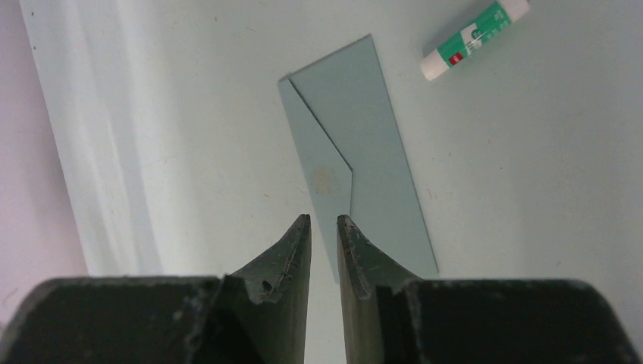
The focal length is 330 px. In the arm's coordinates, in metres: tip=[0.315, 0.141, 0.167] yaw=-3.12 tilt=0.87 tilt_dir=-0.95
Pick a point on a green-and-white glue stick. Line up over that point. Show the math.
Green-and-white glue stick: at (490, 26)
Going straight down, the gripper lands at: (426, 174)
Error right in the picture ≈ 0.042 m
Error up in the picture ≈ 0.108 m
Picture right, in the arm's axes = (cos(yaw), sin(yaw)) = (cos(-3.12), sin(-3.12)) = (-1.000, -0.022)
Picture up, in the arm's axes = (-sin(yaw), cos(yaw)) = (0.022, -1.000)
Move = error right · picture right + error up · picture up = 0.042 · (-1.000, -0.022) + 0.108 · (0.022, -1.000) = (-0.040, -0.109) m
Target = tip + move = (0.315, 0.141) + (-0.040, -0.109) = (0.275, 0.032) m
Distance to move = √((-0.040)² + (-0.109)²) = 0.116 m
Lined up already (within 0.02 m)? 0.116 ≥ 0.02, so no
